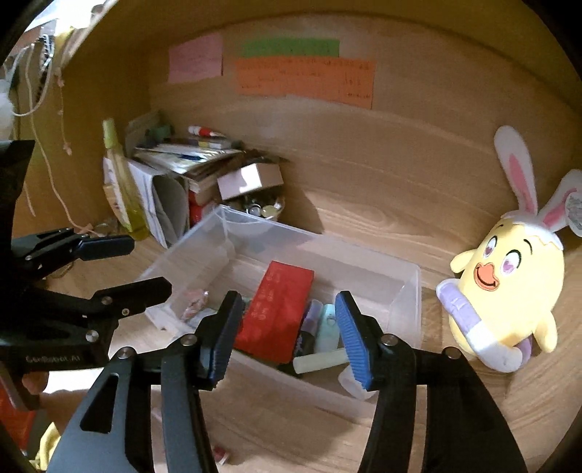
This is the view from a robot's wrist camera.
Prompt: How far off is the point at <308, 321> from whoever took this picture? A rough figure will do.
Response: 22 centimetres

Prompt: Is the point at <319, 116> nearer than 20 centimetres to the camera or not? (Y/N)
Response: N

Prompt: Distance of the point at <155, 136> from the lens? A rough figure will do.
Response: 37 centimetres

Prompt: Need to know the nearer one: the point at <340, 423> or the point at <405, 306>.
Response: the point at <340, 423>

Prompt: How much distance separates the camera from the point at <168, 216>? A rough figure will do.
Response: 30 centimetres

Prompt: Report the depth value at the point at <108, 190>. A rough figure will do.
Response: 30 centimetres

